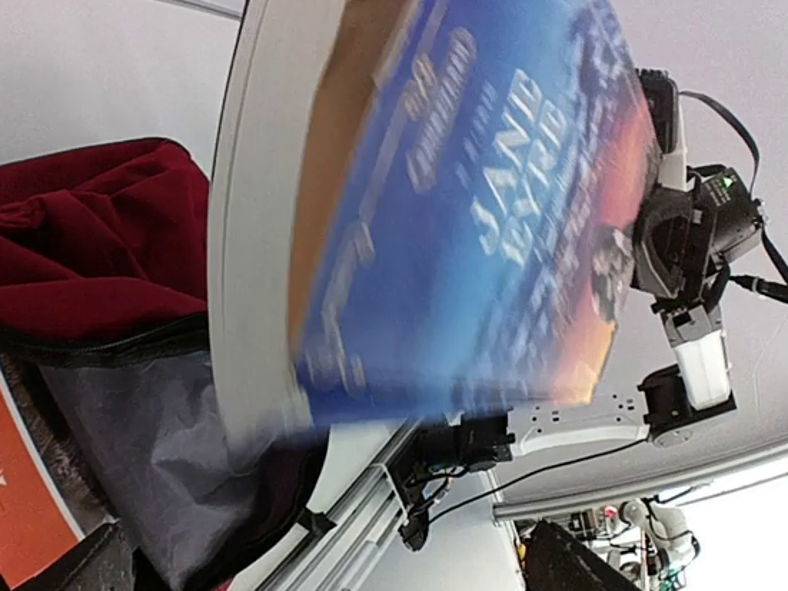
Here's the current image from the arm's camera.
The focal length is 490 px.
Determine the axial distance between the fingertips and the bag at <63, 258>. [inches] Number only. 5.9
What's the approach distance from the fingertips to the orange cover at <12, 504>? [inches] Number only. 3.0
In image terms, is the bag at <63, 258> left of the end effector? Yes
which way to nudge the arm for the orange cover at <12, 504>, left or right left
